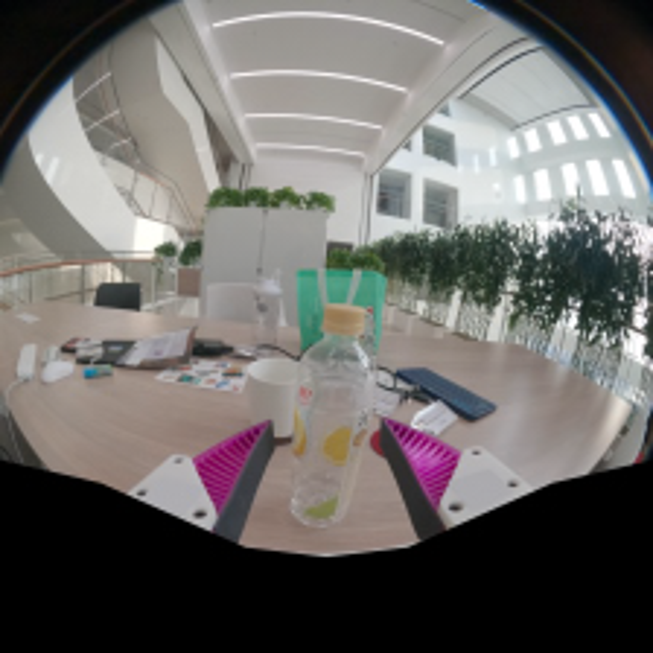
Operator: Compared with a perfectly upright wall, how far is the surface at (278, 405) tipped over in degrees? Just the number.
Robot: 4
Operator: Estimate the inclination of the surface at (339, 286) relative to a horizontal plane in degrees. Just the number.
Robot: 85
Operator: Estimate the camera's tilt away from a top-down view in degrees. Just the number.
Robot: 77
